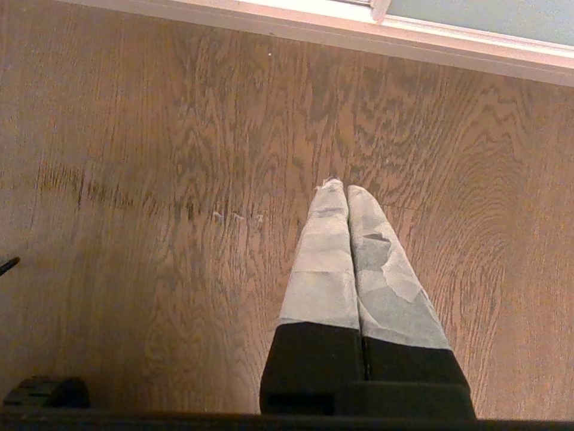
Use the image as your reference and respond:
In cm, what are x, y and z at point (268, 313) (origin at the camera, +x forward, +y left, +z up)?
(57.1, 2.7, -14.4)

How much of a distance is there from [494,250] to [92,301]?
23.54 inches

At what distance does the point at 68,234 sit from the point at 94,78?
0.228 meters

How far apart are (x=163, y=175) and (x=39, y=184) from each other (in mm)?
178

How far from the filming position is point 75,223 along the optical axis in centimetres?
57.5

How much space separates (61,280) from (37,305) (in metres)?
0.052

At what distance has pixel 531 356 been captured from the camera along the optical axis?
567mm

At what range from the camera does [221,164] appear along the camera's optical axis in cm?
56.7

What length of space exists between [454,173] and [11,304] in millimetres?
675

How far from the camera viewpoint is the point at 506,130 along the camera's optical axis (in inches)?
21.80

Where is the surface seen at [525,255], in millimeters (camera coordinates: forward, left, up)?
(561, -358, -60)

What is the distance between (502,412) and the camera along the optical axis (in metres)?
0.567

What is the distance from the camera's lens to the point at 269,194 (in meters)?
0.566

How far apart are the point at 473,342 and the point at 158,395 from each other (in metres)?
0.477

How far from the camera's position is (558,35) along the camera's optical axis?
1.431 ft

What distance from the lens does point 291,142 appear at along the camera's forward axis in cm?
56.3

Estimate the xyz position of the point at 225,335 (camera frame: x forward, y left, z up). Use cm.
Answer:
(57.4, 9.0, -17.6)

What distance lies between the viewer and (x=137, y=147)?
1.867 ft
